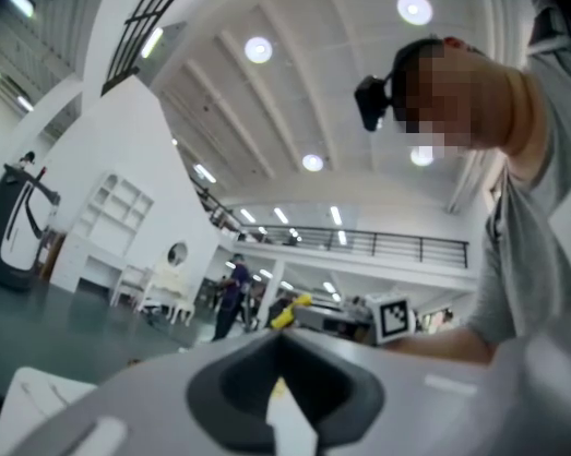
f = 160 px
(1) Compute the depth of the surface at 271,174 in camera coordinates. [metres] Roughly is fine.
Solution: 7.15 m.
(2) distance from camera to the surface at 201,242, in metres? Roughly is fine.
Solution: 3.51 m.
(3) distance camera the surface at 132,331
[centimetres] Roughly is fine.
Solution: 130 cm.
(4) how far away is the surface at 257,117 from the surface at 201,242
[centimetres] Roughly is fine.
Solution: 451 cm.
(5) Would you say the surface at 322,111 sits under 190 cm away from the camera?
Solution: No.
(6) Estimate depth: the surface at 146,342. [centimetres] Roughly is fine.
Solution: 126 cm.
